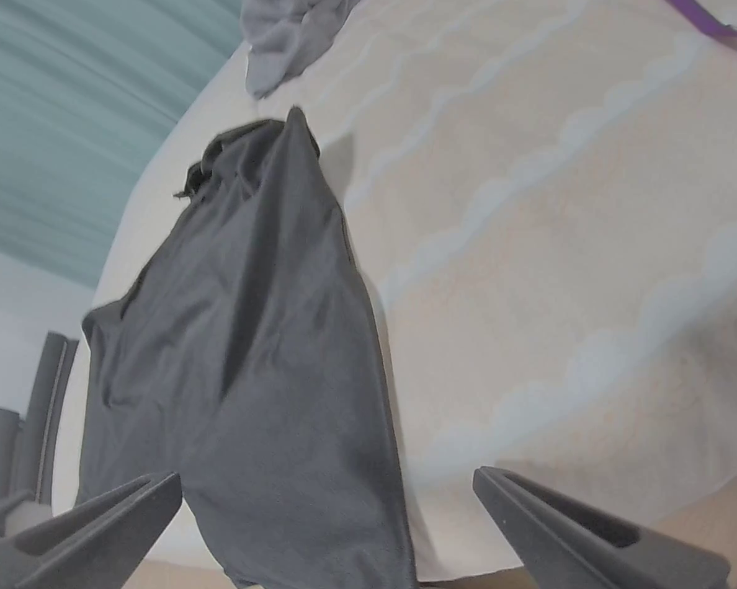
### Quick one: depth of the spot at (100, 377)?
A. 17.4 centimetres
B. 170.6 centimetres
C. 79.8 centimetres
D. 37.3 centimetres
D

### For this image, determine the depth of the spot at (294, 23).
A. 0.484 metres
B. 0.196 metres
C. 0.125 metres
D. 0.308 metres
D

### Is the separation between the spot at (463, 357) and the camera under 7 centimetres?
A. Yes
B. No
B

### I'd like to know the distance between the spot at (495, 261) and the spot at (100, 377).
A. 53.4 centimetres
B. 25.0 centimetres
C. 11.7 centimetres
A

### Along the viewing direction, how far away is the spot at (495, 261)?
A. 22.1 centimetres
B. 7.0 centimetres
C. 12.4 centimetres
C

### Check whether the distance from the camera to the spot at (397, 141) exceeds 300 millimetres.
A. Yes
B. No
B

